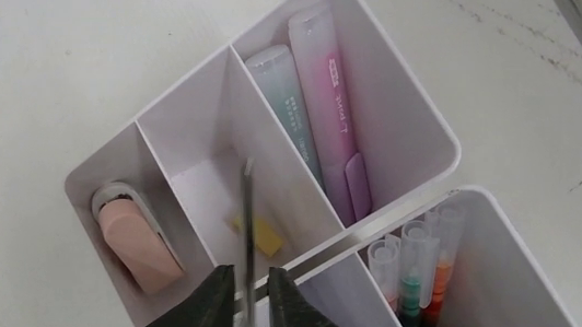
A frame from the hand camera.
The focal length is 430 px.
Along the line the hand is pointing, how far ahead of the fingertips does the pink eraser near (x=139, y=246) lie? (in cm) around 4.7 cm
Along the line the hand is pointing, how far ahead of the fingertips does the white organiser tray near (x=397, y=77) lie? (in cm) around 6.8 cm
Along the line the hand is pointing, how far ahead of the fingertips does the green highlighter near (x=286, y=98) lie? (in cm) around 8.6 cm
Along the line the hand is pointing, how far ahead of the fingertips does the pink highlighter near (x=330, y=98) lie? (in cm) around 8.8 cm
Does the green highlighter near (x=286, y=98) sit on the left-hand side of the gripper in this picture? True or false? false
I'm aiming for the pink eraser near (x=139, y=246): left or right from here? left
